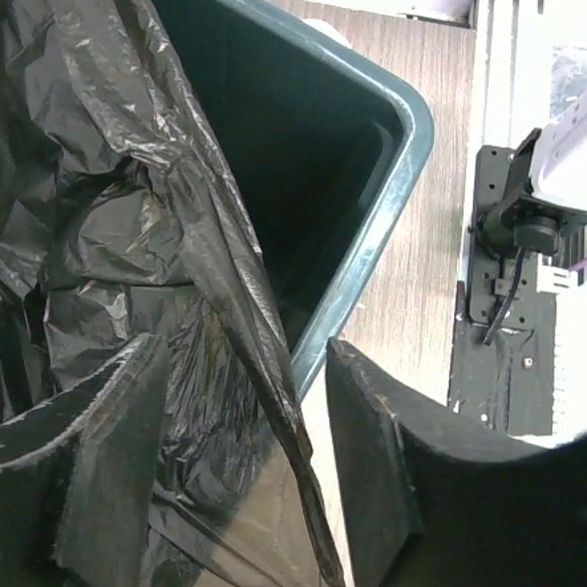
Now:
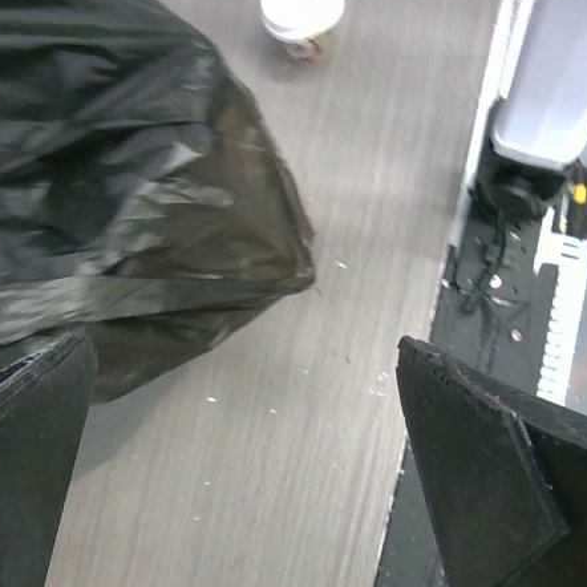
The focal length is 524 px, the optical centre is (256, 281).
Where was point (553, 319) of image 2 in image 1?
[556, 344]
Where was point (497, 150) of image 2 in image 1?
[533, 194]
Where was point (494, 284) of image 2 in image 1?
[506, 315]
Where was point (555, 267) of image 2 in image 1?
[553, 296]
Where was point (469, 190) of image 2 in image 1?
[469, 229]
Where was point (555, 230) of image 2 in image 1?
[545, 262]
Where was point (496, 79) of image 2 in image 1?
[479, 128]
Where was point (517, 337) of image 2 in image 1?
[529, 364]
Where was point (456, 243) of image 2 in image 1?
[463, 278]
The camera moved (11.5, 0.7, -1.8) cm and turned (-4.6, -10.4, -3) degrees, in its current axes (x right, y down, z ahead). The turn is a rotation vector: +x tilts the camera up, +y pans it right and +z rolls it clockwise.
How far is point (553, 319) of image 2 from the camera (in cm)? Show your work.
Same point in image 1: (556, 344)
Lens distortion: small
Corrected for the turn = (556, 344) rotated by (4.6, 10.4, 3) degrees = (692, 327)
Parallax in x = 692 − 553 = 139 px
Pixels from centre = 692 − 256 = 436 px
Depth = (focal length × move right − pixels from centre × move ahead) / parallax = (524 × 11.5 − 436 × (-1.8)) / 139 = (6026 − (-784.8)) / 139 = 6810.8 / 139 = 49.0 cm
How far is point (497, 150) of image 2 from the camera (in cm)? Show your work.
Same point in image 1: (533, 194)
Lens distortion: small
Corrected for the turn = (533, 194) rotated by (4.6, 10.4, 3) degrees = (682, 155)
Parallax in x = 682 − 497 = 185 px
Pixels from centre = 682 − 256 = 426 px
Depth = (focal length × move right − pixels from centre × move ahead) / parallax = (524 × 11.5 − 426 × (-1.8)) / 185 = (6026 − (-766.8)) / 185 = 6792.8 / 185 = 36.7 cm
